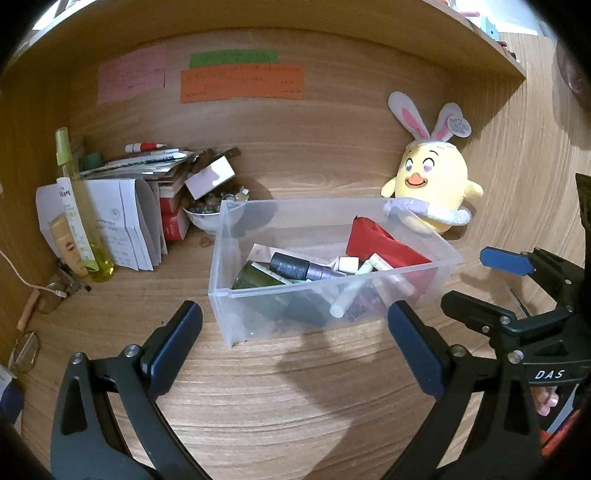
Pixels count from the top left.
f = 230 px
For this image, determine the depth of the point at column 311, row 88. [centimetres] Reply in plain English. Approximately 32.8cm.
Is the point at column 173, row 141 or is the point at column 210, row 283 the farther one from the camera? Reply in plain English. Looks like the point at column 173, row 141.
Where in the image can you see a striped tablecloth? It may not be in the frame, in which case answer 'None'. None
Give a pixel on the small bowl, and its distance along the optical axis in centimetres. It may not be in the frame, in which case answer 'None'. column 207, row 218, 30.8cm
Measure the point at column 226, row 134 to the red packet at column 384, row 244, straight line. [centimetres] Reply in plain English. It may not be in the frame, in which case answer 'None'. That's roughly 30.3cm.
